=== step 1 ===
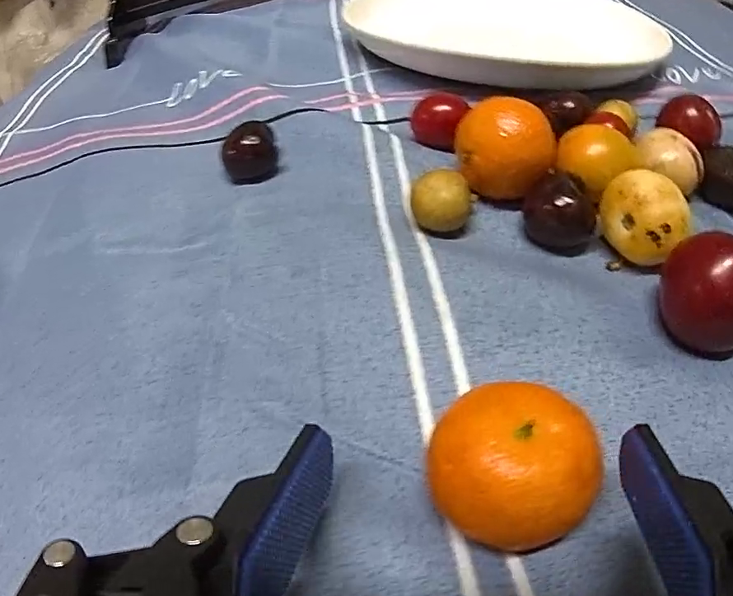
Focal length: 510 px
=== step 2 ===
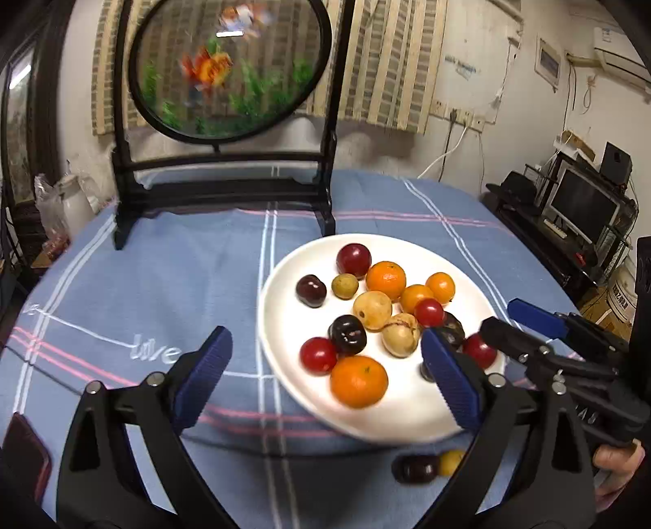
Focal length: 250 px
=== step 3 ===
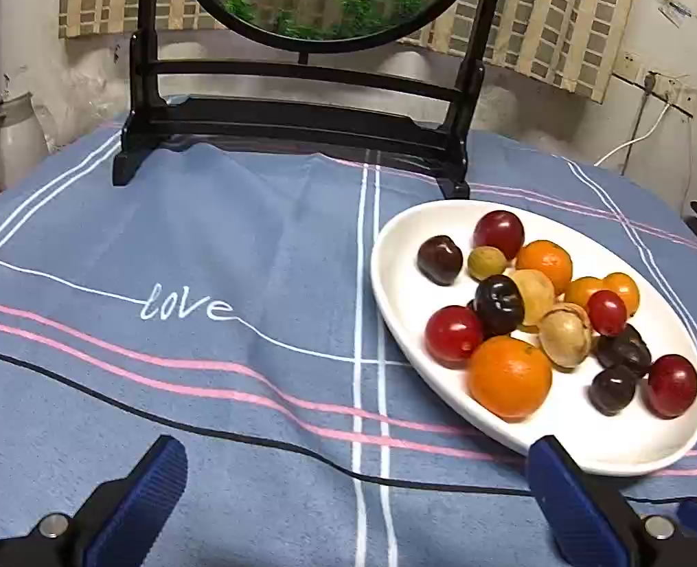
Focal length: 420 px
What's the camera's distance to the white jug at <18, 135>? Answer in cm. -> 64.5 centimeters
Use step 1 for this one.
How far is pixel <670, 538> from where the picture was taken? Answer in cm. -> 6.8 centimeters
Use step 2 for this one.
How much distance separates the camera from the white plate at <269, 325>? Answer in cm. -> 20.4 centimeters
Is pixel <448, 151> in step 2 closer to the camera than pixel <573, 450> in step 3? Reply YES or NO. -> NO
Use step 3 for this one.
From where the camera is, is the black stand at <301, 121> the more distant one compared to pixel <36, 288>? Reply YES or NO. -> YES
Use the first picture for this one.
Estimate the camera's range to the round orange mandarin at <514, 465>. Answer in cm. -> 10.4 centimeters
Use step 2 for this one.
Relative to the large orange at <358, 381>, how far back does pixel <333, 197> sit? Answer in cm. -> 30.1 centimeters
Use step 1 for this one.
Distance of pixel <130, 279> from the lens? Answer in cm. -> 20.8 centimeters
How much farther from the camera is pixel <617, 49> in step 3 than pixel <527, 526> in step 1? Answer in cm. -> 63.1 centimeters
